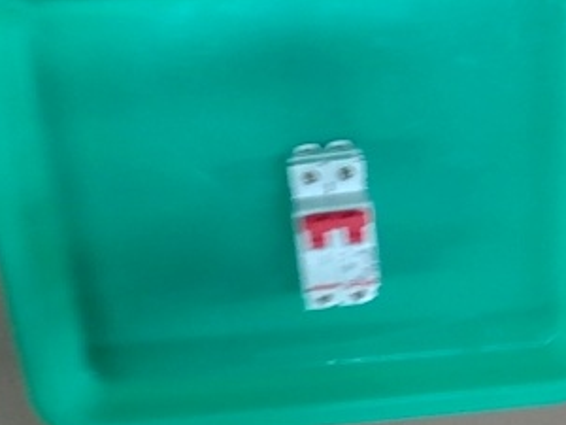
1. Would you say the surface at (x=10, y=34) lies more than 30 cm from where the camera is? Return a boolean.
true
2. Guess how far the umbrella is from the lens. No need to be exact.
I'd need a view that shows the umbrella, and this one doesn't.
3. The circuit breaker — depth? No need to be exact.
34 cm
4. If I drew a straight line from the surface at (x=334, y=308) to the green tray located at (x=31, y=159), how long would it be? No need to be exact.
18 cm
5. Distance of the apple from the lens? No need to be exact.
No apple in view, so I can't say.
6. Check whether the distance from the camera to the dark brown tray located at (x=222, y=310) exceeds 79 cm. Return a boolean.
I can't tell, because I don't see any dark brown tray.
